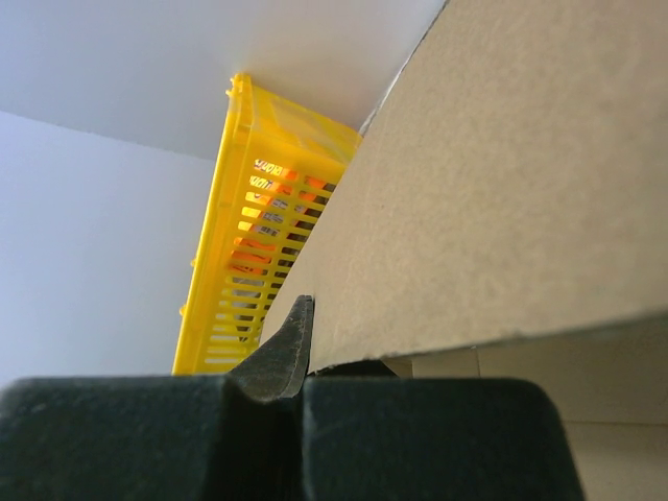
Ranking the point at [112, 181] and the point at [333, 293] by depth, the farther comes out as the point at [112, 181].
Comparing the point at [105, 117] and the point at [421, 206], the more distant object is the point at [105, 117].
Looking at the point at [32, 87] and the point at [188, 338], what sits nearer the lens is the point at [188, 338].
